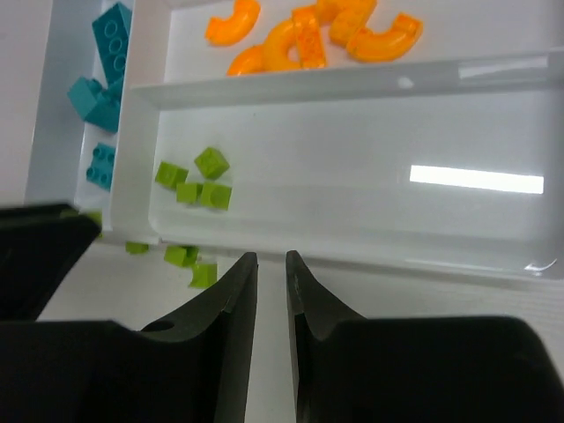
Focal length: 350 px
(1) Would sliding the curved orange brick at <280, 40> rightward in the image start closing the horizontal gap to the orange lego at <368, 46>?
Solution: yes
(2) To slide the orange lego at <368, 46> horizontally in the image until it touches the curved orange brick at <280, 40>, which way does the orange lego at <368, 46> move, left or right?
Solution: left
